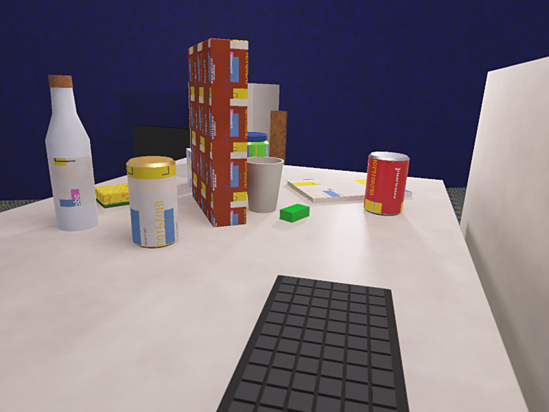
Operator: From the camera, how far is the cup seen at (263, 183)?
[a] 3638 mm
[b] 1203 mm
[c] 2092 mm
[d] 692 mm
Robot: d
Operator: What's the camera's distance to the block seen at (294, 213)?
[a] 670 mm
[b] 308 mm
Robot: a
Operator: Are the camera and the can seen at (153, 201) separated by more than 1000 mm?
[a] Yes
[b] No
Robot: b
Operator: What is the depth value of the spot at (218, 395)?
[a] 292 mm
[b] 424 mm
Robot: a
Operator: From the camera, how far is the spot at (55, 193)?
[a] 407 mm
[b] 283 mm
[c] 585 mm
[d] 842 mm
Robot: c
